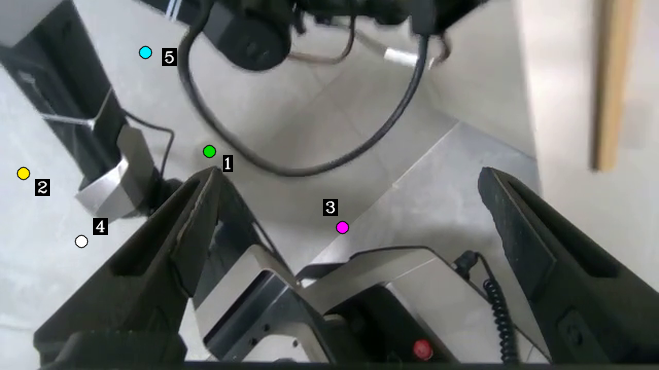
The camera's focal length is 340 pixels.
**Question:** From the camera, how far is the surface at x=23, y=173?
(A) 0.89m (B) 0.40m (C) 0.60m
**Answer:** C

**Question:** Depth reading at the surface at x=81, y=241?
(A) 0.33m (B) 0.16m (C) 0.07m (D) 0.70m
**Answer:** D

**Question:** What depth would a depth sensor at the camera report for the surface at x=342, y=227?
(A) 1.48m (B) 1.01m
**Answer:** B

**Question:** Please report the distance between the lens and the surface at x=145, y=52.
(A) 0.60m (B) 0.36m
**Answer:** A

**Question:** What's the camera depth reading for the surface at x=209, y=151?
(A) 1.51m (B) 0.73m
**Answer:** B

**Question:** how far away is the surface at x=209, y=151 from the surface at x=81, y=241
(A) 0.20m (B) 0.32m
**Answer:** B

